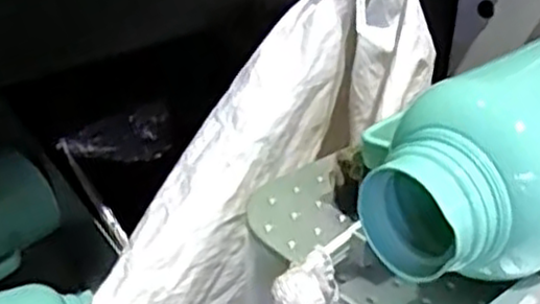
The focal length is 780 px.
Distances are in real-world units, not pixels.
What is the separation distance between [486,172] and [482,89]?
57 mm

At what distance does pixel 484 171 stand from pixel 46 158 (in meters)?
0.655

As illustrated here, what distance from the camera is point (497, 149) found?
44.5 centimetres

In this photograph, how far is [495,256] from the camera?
1.484 ft

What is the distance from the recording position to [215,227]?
793mm

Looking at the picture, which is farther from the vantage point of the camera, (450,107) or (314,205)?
(314,205)

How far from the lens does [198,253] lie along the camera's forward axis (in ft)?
2.570

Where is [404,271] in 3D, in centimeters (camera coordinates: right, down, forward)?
(8.0, 7.0, 45.6)

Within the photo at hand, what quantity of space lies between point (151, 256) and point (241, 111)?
0.581 ft

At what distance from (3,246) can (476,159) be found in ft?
2.277

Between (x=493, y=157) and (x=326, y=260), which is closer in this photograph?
(x=493, y=157)

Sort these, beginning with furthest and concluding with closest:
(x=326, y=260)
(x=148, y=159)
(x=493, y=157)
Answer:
1. (x=148, y=159)
2. (x=326, y=260)
3. (x=493, y=157)

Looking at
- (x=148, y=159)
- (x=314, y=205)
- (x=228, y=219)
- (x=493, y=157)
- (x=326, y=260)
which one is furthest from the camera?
(x=148, y=159)

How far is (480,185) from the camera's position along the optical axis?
17.27 inches

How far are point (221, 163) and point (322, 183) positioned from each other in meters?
0.224

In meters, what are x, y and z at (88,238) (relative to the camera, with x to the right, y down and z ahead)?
(-0.227, 0.109, 0.998)

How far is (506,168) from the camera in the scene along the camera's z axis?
1.455 ft

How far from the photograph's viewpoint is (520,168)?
17.52 inches

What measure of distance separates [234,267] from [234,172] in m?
0.113

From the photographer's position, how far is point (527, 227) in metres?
0.443

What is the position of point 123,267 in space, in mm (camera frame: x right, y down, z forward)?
(-140, 112, 765)

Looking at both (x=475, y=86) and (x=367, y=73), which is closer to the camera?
(x=475, y=86)

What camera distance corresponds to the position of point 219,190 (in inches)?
31.48
